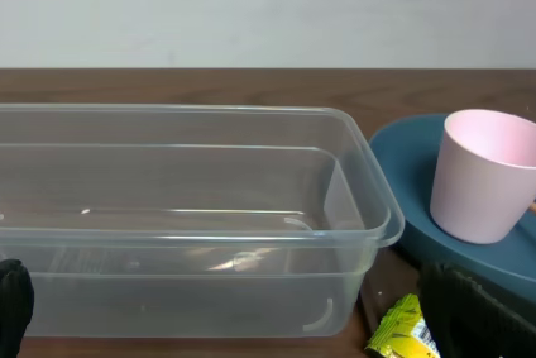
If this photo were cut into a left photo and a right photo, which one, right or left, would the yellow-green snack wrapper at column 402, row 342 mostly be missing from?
left
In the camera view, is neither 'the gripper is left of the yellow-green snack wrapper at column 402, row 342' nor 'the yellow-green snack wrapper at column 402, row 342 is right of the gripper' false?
yes
